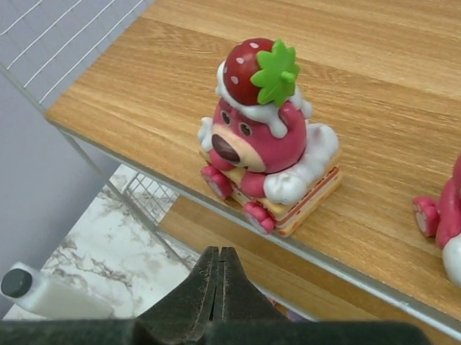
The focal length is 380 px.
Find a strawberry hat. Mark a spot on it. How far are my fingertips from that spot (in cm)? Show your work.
Where the fingertips would meet: at (220, 255), depth ≈ 14.9 cm
Strawberry hat: at (258, 73), depth ≈ 10.8 cm
Forward = object depth − fingertip depth = 10.8 − 14.9 = -4.1 cm
Right of the fingertips ≈ 1.2 cm
Down from the fingertips ≈ -5.7 cm
Total distance = √(forward² + right² + down²) = √((-4.1)² + 1.2² + (-5.7)²) = 7.1 cm
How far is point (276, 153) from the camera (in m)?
0.13
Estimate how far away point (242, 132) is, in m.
0.13
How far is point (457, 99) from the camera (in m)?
0.17
